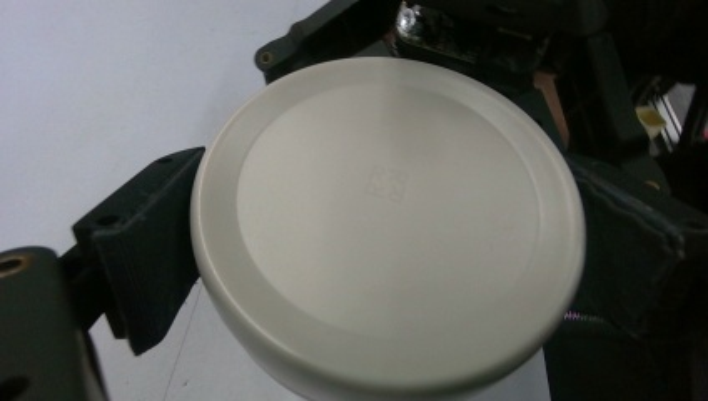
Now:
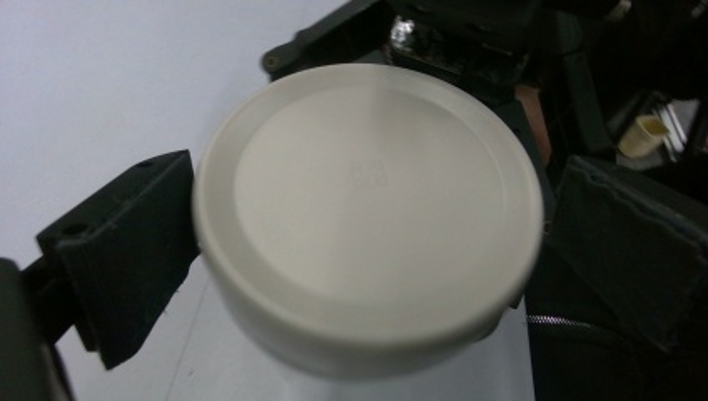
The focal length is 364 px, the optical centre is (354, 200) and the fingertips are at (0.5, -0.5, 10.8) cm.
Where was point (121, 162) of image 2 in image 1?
[111, 165]
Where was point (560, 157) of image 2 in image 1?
[580, 146]
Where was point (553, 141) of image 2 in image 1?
[572, 129]
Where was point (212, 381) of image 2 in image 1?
[209, 391]
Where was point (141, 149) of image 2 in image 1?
[132, 151]
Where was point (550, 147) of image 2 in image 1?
[568, 136]
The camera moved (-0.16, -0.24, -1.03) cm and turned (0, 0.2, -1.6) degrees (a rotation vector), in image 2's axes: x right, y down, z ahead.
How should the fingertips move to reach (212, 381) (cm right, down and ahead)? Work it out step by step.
Match in image 1: (209, 391)
Lens distortion: small, but there's too little parallax to triangulate reliably
Depth by eye: about 19.9 cm
Right of the camera = (x - centre x) * depth / focal length = (212 - 354) * 19.9 / 364 = -7.8 cm
Down from the camera = (y - centre y) * depth / focal length = (381 - 200) * 19.9 / 364 = 9.9 cm
From the fingertips = (right, down, depth) - fingertips = (-7.8, 9.9, 19.9) - (0.5, -0.5, 10.8) = (-8.3, 10.4, 9.1) cm
Would the fingertips close on that exact spot? no
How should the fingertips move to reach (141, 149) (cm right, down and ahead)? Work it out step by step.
Match in image 1: (132, 151)
Lens distortion: small
Corrected for the turn = (132, 151) rotated by (0, -0.2, 1.6) degrees = (132, 145)
Disparity in x = 132 - 141 = -9 px, too small to triangulate
Depth by eye: about 27.8 cm
Right of the camera: about -16.4 cm
Down from the camera: about -4.0 cm
From the fingertips = (right, down, depth) - fingertips = (-16.4, -4.0, 27.8) - (0.5, -0.5, 10.8) = (-16.9, -3.5, 17.0) cm
Would the fingertips close on that exact spot? no
